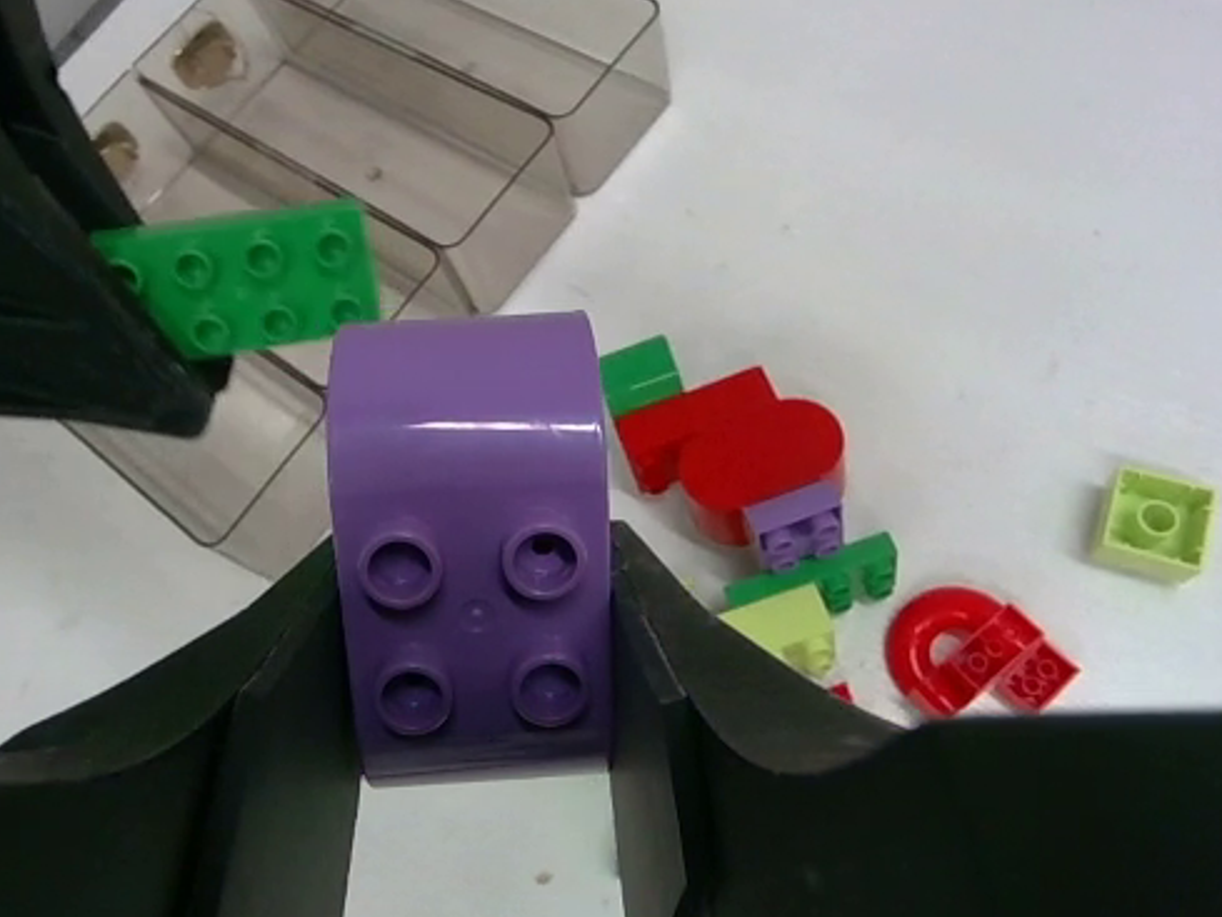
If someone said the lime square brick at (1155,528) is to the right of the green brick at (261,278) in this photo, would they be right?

yes

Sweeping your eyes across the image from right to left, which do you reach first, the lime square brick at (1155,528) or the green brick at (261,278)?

the lime square brick

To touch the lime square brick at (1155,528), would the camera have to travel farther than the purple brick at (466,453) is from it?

yes

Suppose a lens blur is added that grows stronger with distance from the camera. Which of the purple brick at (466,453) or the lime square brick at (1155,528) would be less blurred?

the purple brick

